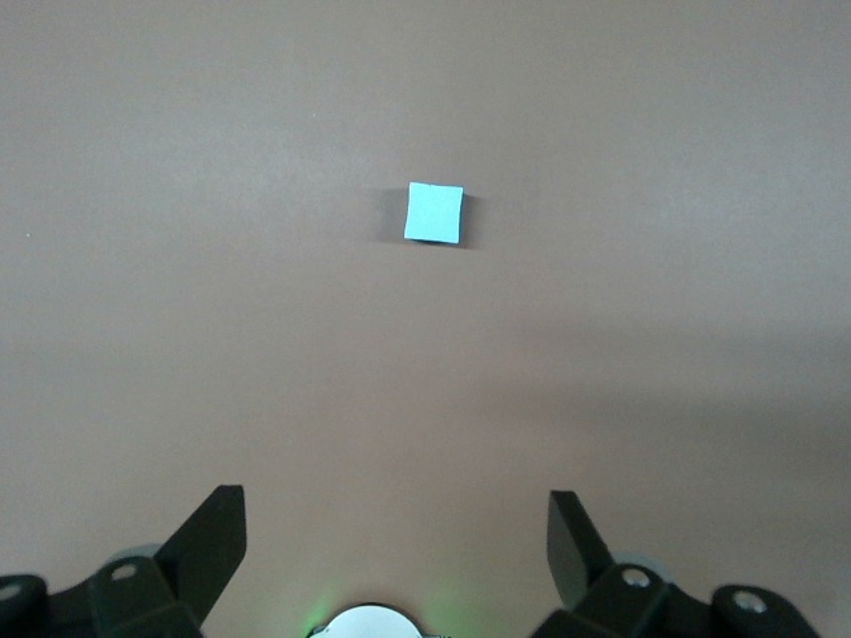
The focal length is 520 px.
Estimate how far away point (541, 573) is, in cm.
67.9
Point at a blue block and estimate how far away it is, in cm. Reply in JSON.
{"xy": [432, 205], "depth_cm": 54.9}
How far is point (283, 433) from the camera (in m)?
0.658
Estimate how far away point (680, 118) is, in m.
0.589
